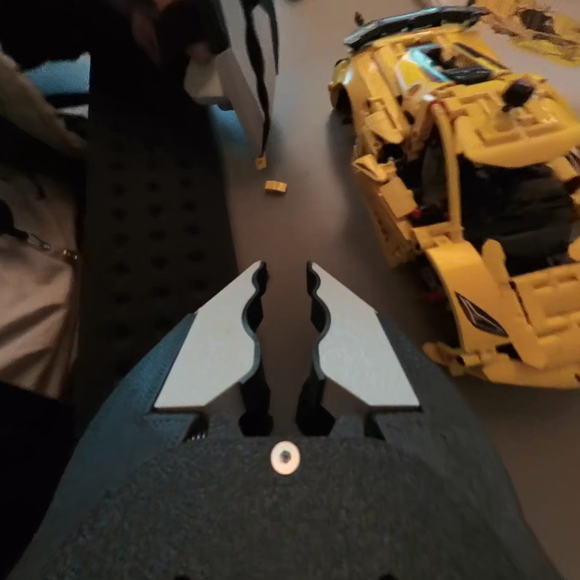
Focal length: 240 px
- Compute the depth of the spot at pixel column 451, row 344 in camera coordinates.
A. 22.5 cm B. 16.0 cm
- B. 16.0 cm
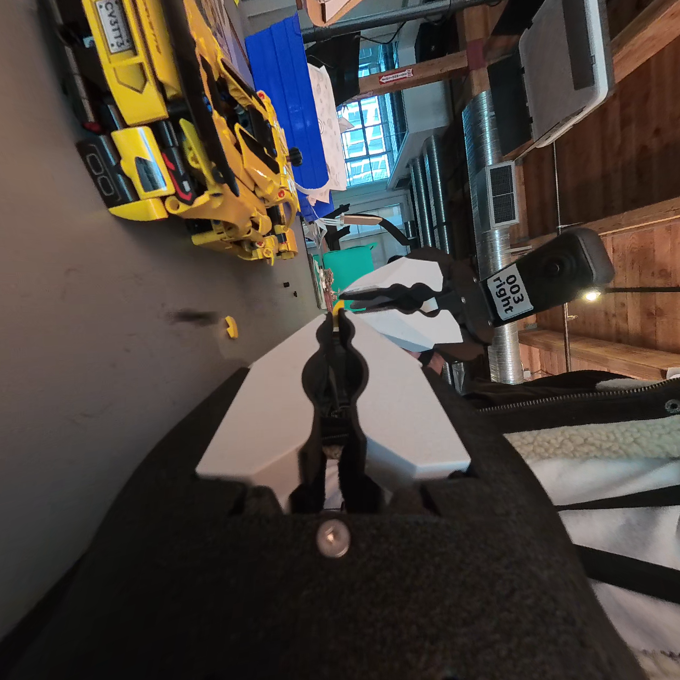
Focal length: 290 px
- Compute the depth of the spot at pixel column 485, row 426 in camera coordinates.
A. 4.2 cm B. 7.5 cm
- B. 7.5 cm
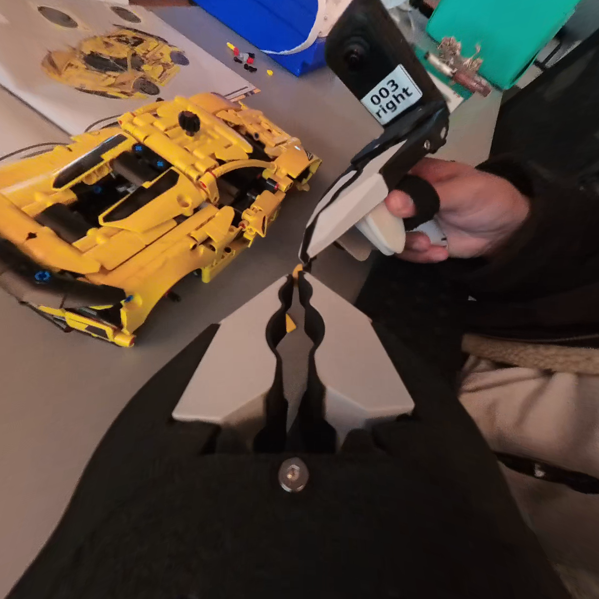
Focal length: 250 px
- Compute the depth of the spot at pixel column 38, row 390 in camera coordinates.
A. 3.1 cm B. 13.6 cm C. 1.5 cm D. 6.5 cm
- B. 13.6 cm
